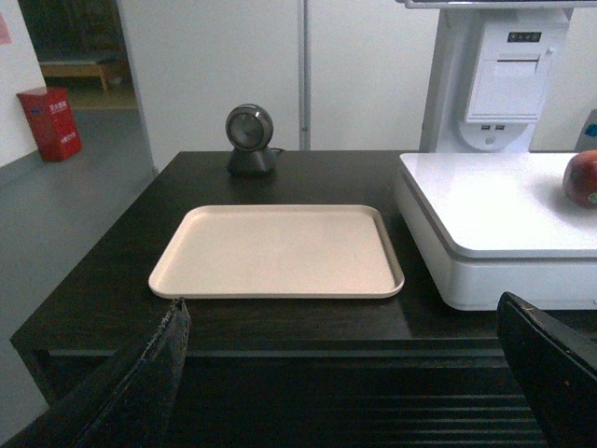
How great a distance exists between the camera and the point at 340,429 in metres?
0.42

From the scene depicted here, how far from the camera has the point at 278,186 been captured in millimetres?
702

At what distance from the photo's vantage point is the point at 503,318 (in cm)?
9.8

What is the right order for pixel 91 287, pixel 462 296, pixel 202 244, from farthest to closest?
1. pixel 202 244
2. pixel 91 287
3. pixel 462 296

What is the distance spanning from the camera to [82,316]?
407mm

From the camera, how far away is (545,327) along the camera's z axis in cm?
8.2

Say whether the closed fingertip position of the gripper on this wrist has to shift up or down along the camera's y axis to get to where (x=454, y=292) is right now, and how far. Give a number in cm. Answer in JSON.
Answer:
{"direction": "down", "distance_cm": 3.8}

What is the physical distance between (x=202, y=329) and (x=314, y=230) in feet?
0.76

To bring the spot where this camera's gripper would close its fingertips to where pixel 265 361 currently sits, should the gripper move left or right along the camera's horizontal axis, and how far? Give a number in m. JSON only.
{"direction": "left", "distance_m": 0.052}

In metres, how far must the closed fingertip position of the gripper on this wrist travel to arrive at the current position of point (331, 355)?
0.30

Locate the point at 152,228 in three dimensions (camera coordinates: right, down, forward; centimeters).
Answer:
(-23.8, -0.6, 57.3)

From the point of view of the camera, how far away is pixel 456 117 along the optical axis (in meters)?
0.63

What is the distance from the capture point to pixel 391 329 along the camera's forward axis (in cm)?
38.6

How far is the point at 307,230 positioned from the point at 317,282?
0.13m

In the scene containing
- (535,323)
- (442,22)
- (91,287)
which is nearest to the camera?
(535,323)

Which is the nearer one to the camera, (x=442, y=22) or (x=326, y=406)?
(x=326, y=406)

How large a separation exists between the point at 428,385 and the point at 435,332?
5.9 cm

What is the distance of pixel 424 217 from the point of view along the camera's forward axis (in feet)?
1.49

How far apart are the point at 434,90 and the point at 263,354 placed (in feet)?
1.75

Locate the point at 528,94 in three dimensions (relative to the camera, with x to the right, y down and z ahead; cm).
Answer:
(34.5, -21.6, 58.7)

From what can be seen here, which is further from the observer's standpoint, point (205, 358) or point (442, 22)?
point (442, 22)

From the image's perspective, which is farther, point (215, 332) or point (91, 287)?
point (91, 287)

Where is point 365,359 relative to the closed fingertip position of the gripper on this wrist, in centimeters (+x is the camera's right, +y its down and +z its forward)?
(4.9, 10.8, 28.3)

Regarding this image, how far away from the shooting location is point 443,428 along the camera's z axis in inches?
16.76

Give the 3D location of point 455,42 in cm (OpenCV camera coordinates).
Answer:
(23.2, -30.0, 59.0)

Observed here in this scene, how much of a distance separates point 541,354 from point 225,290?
1.277 ft

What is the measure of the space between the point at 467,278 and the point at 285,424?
25.3 cm
